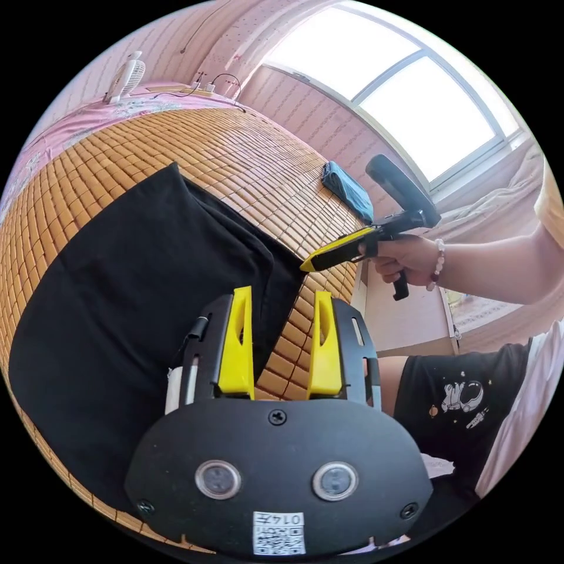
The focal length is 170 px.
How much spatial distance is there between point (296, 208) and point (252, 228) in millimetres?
138

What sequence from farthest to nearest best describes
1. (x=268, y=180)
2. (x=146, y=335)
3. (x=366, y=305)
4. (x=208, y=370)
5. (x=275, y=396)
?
(x=366, y=305) → (x=268, y=180) → (x=275, y=396) → (x=146, y=335) → (x=208, y=370)

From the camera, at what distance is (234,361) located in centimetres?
6.9

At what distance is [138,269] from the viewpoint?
0.425 feet

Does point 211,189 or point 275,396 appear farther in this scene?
point 211,189

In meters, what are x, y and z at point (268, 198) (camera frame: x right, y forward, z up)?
(-0.029, 0.281, 0.164)

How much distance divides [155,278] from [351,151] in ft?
4.529

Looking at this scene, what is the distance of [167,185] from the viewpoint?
6.73 inches

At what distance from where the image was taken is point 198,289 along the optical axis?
15.9 cm

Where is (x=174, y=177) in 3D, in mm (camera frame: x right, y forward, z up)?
(-160, 177, 161)

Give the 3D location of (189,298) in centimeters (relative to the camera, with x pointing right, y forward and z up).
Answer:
(-9.5, 15.1, -1.1)

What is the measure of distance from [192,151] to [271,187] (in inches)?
7.28

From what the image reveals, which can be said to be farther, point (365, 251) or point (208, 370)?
point (365, 251)

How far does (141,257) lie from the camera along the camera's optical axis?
13.4 centimetres

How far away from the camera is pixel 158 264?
0.469ft

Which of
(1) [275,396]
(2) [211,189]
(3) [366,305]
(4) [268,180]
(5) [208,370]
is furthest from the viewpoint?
(3) [366,305]

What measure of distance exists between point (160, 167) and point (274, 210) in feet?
0.714

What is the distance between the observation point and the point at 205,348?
2.85 inches

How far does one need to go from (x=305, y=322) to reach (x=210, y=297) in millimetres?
124

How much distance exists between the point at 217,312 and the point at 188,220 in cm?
15.3

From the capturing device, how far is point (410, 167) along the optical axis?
31.47 inches

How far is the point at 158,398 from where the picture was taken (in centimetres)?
10.0

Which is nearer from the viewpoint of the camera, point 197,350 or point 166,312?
point 197,350
